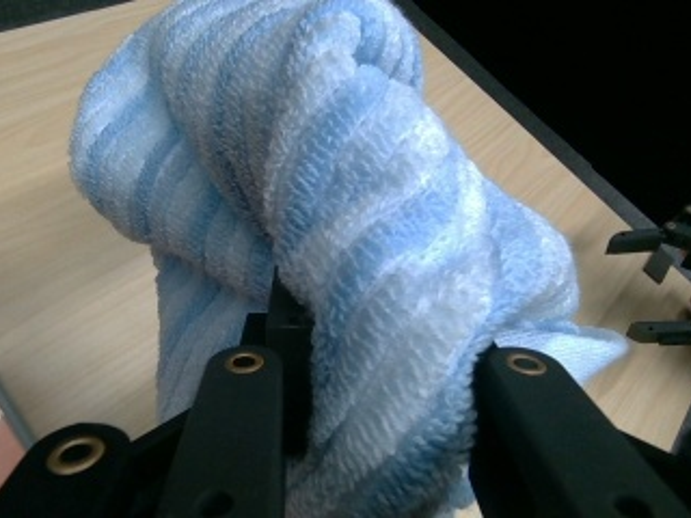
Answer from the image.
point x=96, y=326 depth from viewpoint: 0.283 meters.
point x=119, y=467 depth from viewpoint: 0.055 meters.
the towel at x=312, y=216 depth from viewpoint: 0.082 meters.
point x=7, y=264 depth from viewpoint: 0.283 meters.
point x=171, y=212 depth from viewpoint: 0.117 meters.
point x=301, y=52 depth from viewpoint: 0.084 meters.
